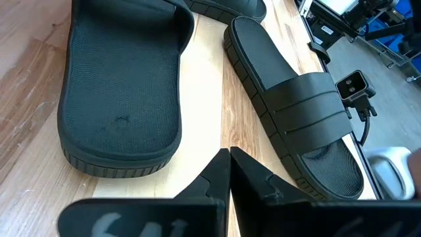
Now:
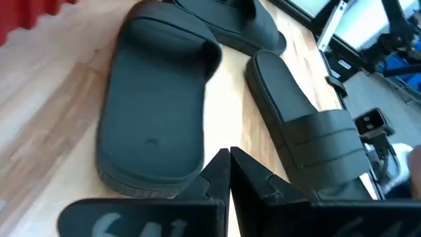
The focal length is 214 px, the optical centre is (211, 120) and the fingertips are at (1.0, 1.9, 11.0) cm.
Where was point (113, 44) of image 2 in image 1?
[70, 16]
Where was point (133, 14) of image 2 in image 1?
out of view
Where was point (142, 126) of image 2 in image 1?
[110, 103]
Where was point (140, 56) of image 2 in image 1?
[103, 28]
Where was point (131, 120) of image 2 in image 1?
[96, 97]
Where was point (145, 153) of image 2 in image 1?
[115, 131]
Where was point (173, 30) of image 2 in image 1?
out of view
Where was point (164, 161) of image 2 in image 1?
[137, 137]
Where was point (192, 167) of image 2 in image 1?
[168, 141]
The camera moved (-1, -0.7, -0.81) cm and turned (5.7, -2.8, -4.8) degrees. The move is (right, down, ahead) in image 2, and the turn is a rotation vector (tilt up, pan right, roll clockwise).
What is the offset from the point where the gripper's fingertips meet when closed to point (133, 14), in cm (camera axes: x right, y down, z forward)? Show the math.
Match in image 1: out of view, so can't triangulate
Depth ≈ 20.2 cm
Right of the camera ≈ -7.5 cm
Down from the camera ≈ -10.1 cm
From the fingertips = (right, down, depth) - fingertips = (-7.5, -10.1, 20.2) - (1.0, 1.9, 11.0) = (-8.5, -12.0, 9.2) cm
Between the fingers? no
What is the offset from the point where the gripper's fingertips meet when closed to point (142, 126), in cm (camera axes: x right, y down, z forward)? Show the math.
Match in image 1: (110, 103)
Lens distortion: small
Without the rotation = (110, 103) rotated by (-5.7, 2.8, 4.8) degrees = (124, 117)
Parallax in x = 124 - 142 = -18 px
Pixels from centre = 124 - 211 = -87 px
Depth = (focal length · move right - pixels from centre · move ahead) / parallax = (214 · (-1) - (-87) · (-0.81)) / (-18) = (-214 - 70.47) / (-18) = -284.47 / (-18) = 15.8 cm
Right of the camera = (x - centre x) · depth / focal length = (142 - 211) · 15.8 / 214 = -5.1 cm
Down from the camera = (y - centre y) · depth / focal length = (126 - 120) · 15.8 / 214 = 0.4 cm
From the fingertips = (right, down, depth) - fingertips = (-5.1, 0.4, 15.8) - (1.0, 1.9, 11.0) = (-6.1, -1.5, 4.8) cm
Between the fingers? no
